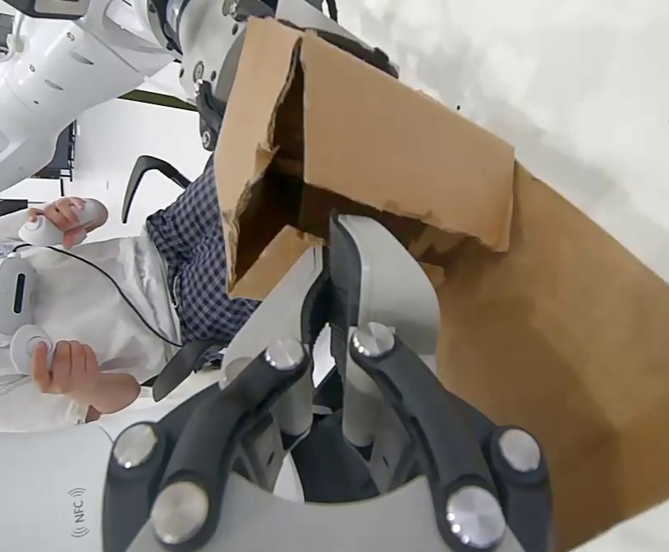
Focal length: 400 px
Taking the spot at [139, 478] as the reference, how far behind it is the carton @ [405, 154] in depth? About 39 mm
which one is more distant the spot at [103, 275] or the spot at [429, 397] The spot at [103, 275]
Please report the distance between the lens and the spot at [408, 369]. About 79 mm
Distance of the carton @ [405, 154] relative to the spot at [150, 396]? About 889 mm
